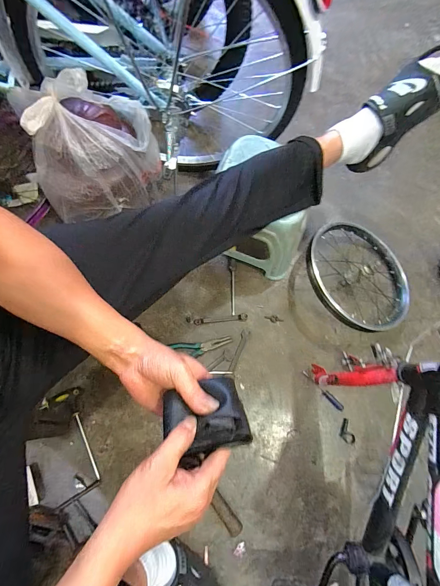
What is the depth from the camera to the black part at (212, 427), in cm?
33.9
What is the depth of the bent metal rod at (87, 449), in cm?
67.3
